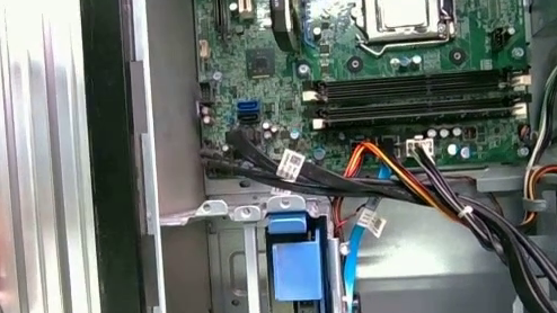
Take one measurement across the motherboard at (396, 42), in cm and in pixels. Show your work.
Real size: about 24.4 cm
Edge pixels: (197, 42), (527, 42)
Size in pixels = 527 - 197 = 330 px
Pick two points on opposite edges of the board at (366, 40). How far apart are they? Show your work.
Real size: about 24.2 cm
Edge pixels: (199, 43), (526, 39)
Size in pixels = sqrt((526 - 199)^2 + (43 - 39)^2) = 327 px
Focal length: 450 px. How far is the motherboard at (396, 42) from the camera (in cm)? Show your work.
Distance = focal length * real size / size in pixels = 450 * 24.4 / 330 = 33.3 cm
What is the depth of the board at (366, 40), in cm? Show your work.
Distance = focal length * real size / size in pixels = 450 * 24.2 / 327 = 33.3 cm
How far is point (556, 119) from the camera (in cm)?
32.8
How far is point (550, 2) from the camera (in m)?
0.304
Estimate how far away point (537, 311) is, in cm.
22.7
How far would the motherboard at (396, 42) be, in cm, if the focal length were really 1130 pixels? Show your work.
Distance = focal length * real size / size in pixels = 1130 * 24.4 / 330 = 83.6 cm
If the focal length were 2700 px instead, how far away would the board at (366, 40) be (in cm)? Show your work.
Distance = focal length * real size / size in pixels = 2700 * 24.2 / 327 = 199.8 cm
